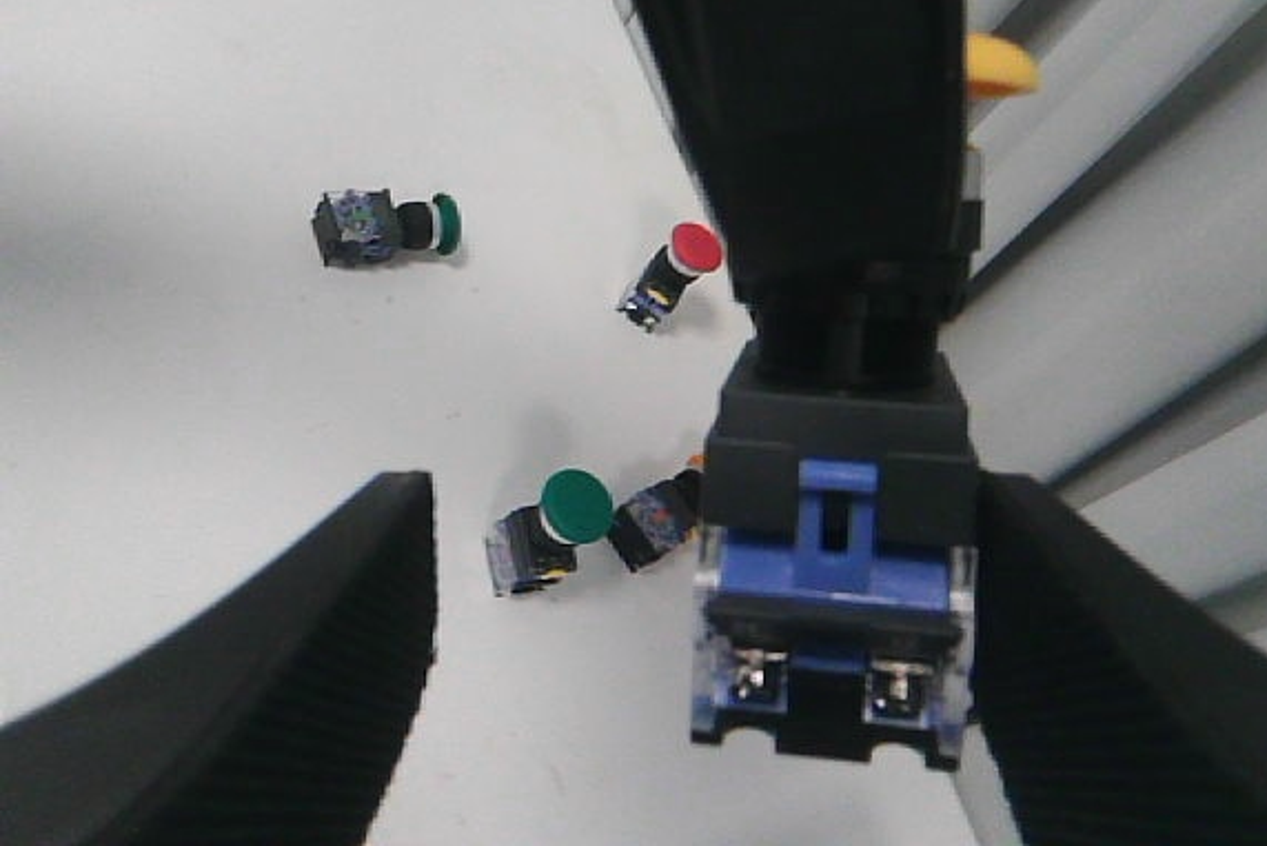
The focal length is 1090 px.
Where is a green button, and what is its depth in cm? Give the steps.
Location: (573, 496)
Edges: (549, 478), (605, 535)
Span in pixels = sqrt((605 - 549)^2 + (535 - 478)^2) = 80 px
True span: about 3.9 cm
Depth = focal length * true span / span in pixels = 1090 * 3.9 / 80 = 53.1 cm
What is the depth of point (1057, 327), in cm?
59.1
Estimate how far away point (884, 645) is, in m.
0.12
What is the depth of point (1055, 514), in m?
0.10
